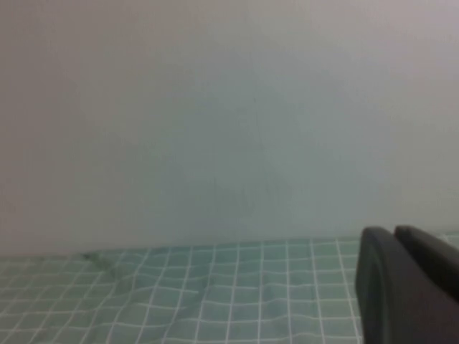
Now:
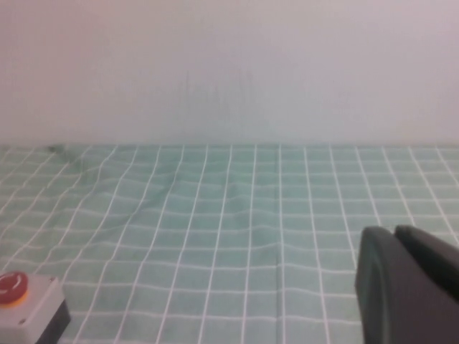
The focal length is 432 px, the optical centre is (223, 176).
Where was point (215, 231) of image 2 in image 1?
[254, 341]
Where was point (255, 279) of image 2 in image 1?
out of view
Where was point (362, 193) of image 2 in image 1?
hidden
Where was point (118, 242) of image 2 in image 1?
out of view
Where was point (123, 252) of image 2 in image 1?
out of view
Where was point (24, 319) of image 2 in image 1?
out of view
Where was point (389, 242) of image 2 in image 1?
on the gripper
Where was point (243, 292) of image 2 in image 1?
out of view
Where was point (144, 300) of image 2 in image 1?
out of view
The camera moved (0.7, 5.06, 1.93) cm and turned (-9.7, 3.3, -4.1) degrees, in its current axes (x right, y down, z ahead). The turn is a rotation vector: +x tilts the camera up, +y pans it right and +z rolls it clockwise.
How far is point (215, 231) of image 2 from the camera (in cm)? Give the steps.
Match in image 1: (254, 341)
Lens distortion: small
Without the rotation = (254, 341) rotated by (9.7, -3.3, 4.1) degrees = (219, 262)
Parallax in y = 262 - 231 = 31 px
Pixels from centre = 262 - 176 = 86 px
Depth = (focal length * move down - pixels from centre * move ahead) / parallax = (432 * 5.06 - 86 * 1.93) / 31 = (2185.92 - 165.98) / 31 = 2019.94 / 31 = 65.2 cm
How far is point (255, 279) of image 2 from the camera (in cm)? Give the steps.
Match in image 1: out of view, so can't triangulate
Estimated depth: about 56.8 cm
